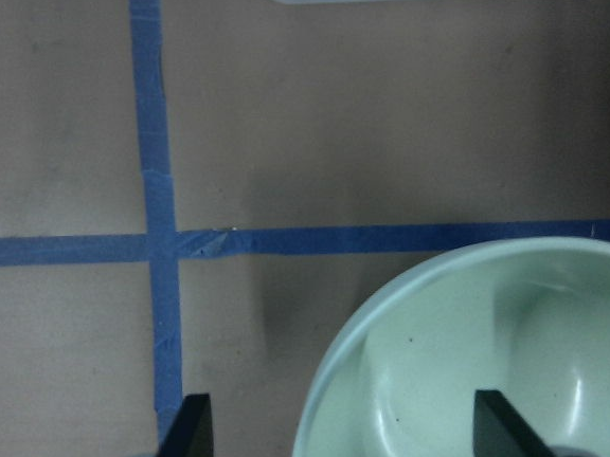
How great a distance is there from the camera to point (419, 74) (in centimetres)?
17.0

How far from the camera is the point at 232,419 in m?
0.186

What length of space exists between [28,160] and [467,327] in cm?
16.5

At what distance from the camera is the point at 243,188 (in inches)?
6.80

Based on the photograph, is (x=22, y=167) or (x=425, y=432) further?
(x=425, y=432)

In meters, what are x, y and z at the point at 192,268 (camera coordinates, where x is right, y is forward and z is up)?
(-0.040, 0.176, -0.014)

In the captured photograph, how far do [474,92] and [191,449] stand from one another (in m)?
0.144

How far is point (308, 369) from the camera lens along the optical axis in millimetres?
185

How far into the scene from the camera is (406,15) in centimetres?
16.7

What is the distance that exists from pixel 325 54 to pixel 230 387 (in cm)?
12.5

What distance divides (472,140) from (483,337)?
7.2 centimetres

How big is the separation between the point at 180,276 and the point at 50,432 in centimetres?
7.7

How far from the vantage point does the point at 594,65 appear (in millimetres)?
174

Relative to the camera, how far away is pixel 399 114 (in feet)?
0.565

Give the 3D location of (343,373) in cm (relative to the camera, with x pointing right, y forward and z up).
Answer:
(1.3, 16.3, -4.8)

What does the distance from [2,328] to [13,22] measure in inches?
4.12

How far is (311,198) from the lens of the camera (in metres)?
0.175

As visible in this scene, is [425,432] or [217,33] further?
[425,432]

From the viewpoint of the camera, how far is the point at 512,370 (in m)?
0.184

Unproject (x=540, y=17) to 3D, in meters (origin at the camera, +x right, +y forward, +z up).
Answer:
(0.081, 0.170, 0.073)
